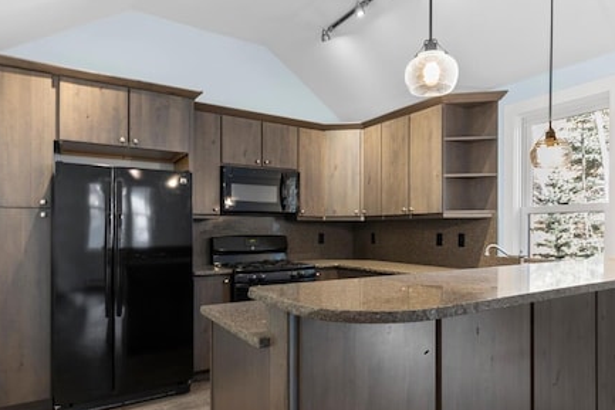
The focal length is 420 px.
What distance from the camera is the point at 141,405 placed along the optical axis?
10.1 ft

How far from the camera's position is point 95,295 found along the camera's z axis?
299 cm

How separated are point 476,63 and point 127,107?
2671mm

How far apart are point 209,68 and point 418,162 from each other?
2207 millimetres

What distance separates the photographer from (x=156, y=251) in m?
3.19

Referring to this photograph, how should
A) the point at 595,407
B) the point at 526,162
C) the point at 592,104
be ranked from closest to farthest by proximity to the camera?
the point at 595,407 → the point at 592,104 → the point at 526,162

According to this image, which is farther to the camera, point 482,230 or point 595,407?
point 482,230

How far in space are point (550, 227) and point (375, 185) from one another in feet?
5.53

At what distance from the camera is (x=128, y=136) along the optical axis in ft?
10.9

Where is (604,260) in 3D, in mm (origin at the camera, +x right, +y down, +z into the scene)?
(1819, 338, 2381)

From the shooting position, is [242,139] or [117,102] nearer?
[117,102]

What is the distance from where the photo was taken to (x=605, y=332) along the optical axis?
2.07m

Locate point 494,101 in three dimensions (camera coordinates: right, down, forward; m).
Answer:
(1.53, -0.84, 3.32)

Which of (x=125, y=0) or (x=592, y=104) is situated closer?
(x=592, y=104)

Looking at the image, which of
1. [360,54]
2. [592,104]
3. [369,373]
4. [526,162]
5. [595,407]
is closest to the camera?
[369,373]

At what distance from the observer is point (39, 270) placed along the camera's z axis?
9.89 ft

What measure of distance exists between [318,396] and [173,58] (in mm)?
3653

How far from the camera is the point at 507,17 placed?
272 centimetres

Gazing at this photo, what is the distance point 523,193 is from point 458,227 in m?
0.67

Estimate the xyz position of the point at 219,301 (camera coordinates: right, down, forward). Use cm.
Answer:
(-71, 81, 354)

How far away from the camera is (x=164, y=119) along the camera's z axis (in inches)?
136

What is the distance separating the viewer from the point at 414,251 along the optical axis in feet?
13.6

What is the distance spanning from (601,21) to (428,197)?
1.69m
